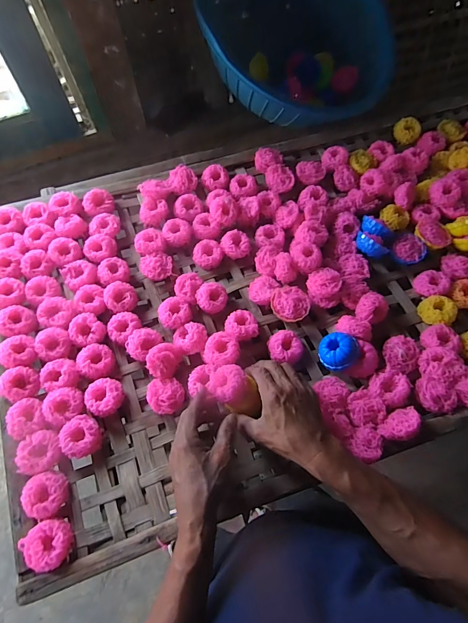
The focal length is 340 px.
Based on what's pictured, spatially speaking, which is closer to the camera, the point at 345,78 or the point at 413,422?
the point at 413,422

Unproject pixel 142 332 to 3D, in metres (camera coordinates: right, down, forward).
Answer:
(-0.141, 0.032, 0.528)

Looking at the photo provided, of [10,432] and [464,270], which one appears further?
[464,270]

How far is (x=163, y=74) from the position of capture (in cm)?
83.0

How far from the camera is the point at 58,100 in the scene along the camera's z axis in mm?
742

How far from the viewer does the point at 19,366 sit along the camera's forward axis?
1.631 feet

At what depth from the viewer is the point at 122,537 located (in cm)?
43.7

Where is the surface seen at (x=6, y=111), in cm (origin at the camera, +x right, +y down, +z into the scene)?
(-47.8, -42.1, 72.0)

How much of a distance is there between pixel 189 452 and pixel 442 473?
3.991ft

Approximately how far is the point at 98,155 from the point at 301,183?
520 millimetres

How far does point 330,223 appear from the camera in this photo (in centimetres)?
62.1

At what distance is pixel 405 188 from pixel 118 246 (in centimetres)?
52.8

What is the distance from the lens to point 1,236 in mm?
593

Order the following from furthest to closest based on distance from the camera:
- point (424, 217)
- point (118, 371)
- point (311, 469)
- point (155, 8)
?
point (155, 8) → point (424, 217) → point (118, 371) → point (311, 469)

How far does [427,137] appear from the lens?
0.692 metres

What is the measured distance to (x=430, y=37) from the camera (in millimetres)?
930

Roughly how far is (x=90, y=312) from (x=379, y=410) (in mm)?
453

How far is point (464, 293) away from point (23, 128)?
3.041 ft

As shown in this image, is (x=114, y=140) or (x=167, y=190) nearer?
(x=167, y=190)

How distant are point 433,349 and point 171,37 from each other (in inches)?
34.05

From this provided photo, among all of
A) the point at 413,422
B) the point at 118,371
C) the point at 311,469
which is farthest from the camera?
the point at 118,371

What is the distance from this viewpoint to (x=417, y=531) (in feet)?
1.175

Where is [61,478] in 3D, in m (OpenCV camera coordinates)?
(-0.225, 0.218, 0.449)
